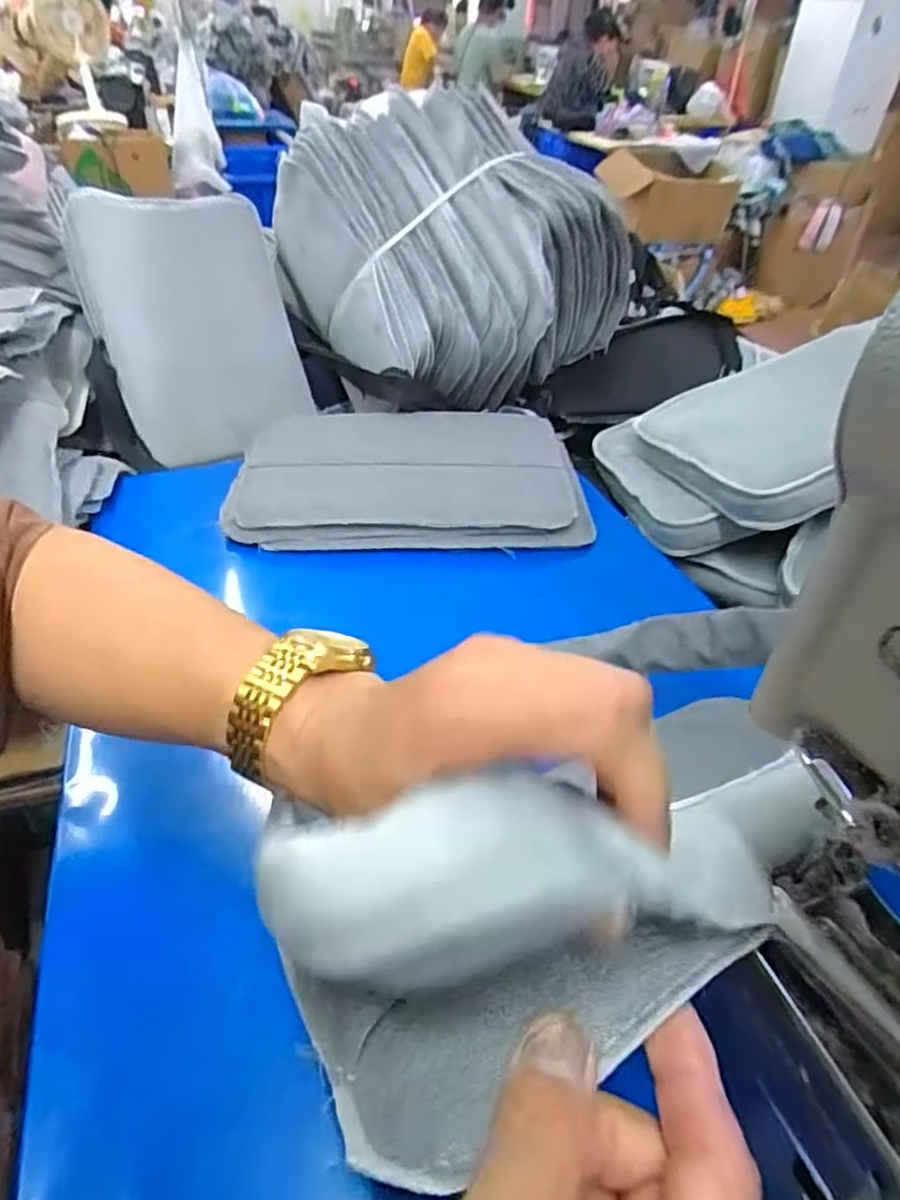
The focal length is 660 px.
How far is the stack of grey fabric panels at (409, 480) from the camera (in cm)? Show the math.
Edges: (220, 511), (588, 509)
Physical size ≈ 41.3 cm
Size in the image = √((588 − 220)² + (511 − 509)²) = 368 px
Depth = focal length × physical size ÷ size in the image = 660 × 41.3 ÷ 368 = 74.1 cm
